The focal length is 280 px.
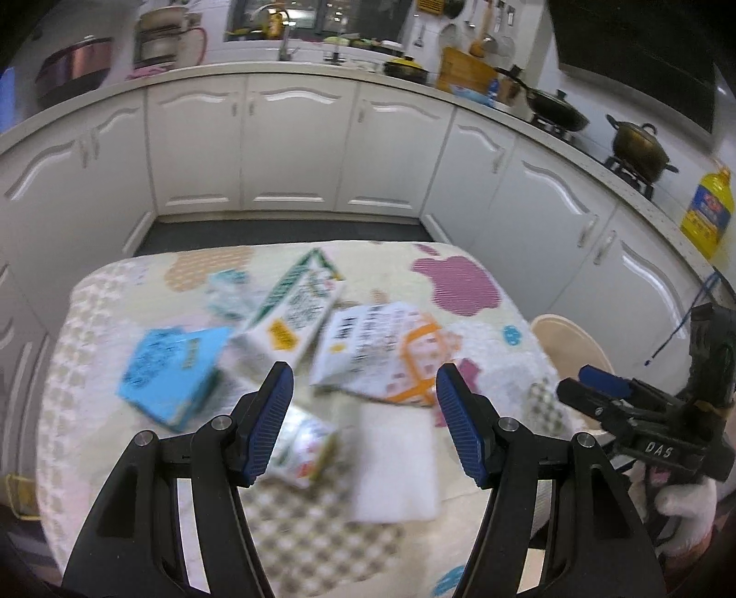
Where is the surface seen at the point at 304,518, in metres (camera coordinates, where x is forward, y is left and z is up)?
(0.152, 0.041, -0.151)

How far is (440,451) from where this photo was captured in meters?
0.208

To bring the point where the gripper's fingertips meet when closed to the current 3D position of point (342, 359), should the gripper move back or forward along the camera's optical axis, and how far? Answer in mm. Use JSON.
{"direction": "forward", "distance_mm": 92}

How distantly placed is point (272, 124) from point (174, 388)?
1.167 m

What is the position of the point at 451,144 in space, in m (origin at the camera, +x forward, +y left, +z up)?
(1.125, -0.407, 0.734)

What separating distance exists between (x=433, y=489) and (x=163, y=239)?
137.7cm

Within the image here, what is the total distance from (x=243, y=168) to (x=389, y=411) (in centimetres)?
123.8

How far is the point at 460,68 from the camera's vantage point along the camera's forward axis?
104.3 cm

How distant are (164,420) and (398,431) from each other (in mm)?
156

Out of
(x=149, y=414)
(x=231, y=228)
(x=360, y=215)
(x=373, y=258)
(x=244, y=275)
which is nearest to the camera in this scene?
(x=149, y=414)

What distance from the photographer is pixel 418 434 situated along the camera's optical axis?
0.612ft

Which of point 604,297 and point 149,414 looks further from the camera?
point 604,297

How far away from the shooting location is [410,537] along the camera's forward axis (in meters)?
0.151

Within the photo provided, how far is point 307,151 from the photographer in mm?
1099

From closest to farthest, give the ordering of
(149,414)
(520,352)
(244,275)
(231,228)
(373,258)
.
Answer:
(149,414)
(244,275)
(520,352)
(373,258)
(231,228)

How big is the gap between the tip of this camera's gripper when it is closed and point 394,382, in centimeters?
9.7

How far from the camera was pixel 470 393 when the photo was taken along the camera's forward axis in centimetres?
9.2

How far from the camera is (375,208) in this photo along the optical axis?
1398 millimetres

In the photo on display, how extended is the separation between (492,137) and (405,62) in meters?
0.751

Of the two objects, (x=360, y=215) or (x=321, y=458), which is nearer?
(x=321, y=458)

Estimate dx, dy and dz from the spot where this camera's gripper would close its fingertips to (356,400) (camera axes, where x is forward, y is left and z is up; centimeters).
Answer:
(9.9, 0.7, -4.8)

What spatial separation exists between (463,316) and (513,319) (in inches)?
3.17

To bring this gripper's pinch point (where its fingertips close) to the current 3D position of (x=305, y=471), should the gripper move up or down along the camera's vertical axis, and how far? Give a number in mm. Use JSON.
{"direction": "down", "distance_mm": 73}

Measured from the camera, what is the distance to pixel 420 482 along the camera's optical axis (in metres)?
0.160

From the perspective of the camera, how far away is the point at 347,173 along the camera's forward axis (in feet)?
4.030

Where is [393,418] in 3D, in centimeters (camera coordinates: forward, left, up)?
(19.2, -2.1, -8.4)

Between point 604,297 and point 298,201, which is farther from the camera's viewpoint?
point 298,201
